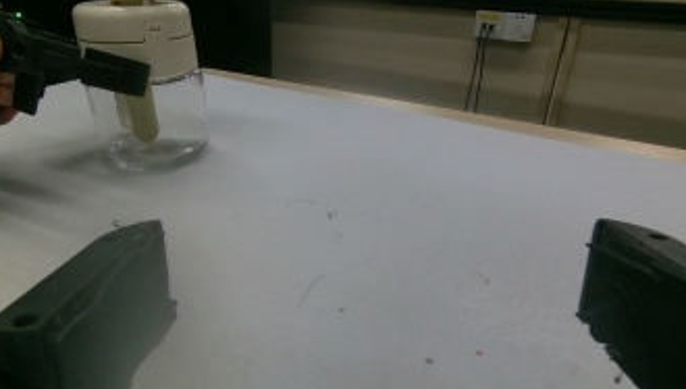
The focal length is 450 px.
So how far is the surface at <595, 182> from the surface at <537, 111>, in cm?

around 127.9 cm

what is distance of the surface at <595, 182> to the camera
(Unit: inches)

around 13.0 in

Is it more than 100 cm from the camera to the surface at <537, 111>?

yes

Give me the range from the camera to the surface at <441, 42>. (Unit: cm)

around 152.0 cm

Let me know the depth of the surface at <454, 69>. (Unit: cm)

around 153.9 cm

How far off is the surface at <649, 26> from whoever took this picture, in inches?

around 50.2 in

